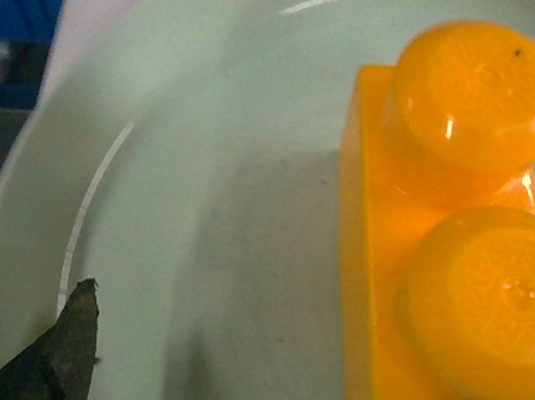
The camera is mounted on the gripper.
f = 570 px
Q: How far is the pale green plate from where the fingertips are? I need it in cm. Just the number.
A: 6.1
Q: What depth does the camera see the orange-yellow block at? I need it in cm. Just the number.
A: 7.4
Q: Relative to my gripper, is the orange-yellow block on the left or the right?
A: right
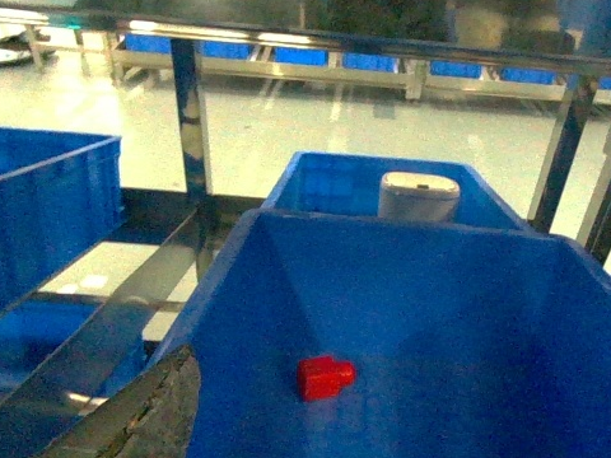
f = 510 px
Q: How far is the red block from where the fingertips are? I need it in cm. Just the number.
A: 43.6
